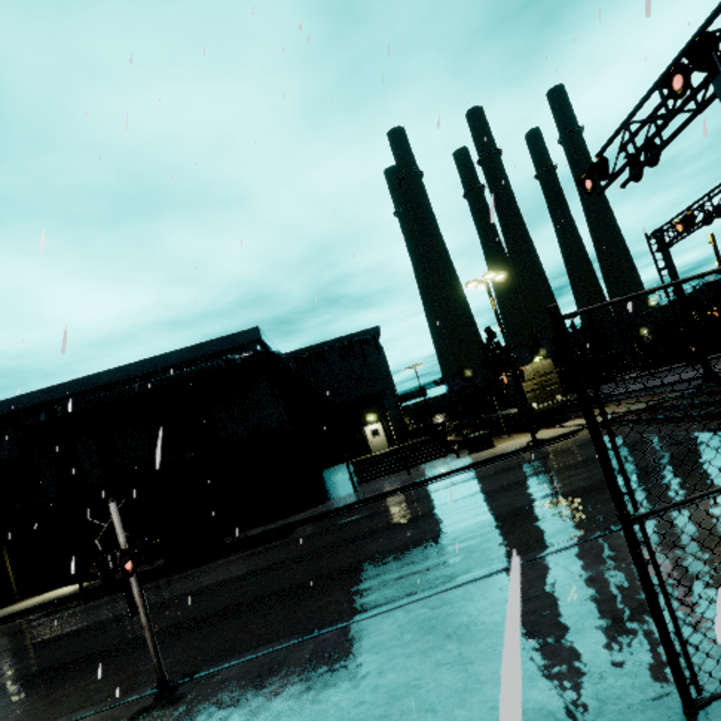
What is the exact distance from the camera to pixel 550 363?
98.6 feet

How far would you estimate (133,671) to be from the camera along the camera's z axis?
29.1ft

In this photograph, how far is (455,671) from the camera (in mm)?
4607

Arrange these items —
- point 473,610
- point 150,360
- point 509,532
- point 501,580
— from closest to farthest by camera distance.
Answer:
point 473,610, point 501,580, point 509,532, point 150,360

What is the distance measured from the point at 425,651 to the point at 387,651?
580 mm

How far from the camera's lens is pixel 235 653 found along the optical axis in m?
8.01

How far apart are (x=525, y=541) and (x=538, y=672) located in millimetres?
5093

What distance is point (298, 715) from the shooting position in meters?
4.77

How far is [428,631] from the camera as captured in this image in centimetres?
576

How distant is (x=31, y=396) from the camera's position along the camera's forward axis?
88.3ft

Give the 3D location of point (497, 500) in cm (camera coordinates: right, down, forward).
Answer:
(411, 423, 1361)

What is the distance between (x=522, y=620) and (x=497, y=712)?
1.64 metres

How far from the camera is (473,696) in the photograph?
4079 millimetres

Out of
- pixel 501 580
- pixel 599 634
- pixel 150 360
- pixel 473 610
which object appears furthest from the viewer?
pixel 150 360

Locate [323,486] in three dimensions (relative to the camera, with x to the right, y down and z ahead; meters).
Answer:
(-2.34, 8.41, 30.56)

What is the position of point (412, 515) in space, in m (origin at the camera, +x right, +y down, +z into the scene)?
(1.80, 5.32, 15.61)

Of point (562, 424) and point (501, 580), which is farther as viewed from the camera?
point (562, 424)

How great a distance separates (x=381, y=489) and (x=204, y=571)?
9402mm

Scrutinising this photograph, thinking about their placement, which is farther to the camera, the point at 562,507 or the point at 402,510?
the point at 402,510

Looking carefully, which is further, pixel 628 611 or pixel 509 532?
pixel 509 532

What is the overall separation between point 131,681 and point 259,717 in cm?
481

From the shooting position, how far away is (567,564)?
644cm

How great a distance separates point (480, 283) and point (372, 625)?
84.1 feet
